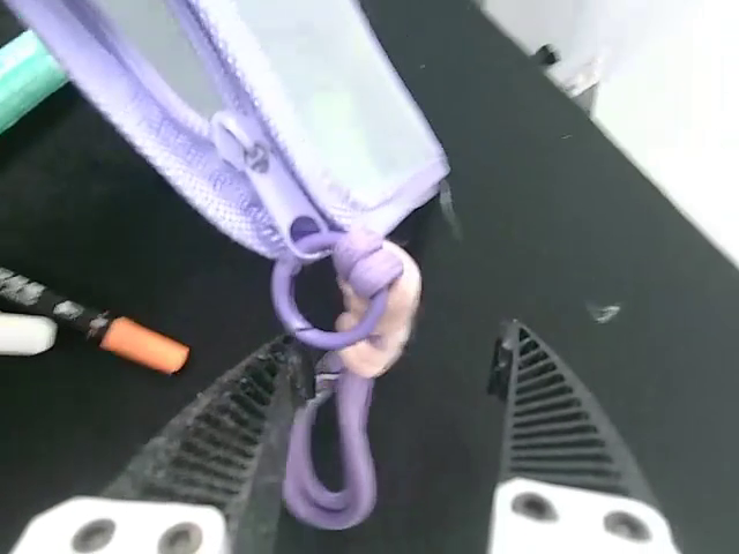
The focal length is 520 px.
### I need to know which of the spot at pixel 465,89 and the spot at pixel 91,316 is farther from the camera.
the spot at pixel 465,89

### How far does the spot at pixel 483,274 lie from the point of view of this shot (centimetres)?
28.9 cm

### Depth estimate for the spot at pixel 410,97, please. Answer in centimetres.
31.8 cm

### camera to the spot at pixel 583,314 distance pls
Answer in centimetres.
31.7 cm

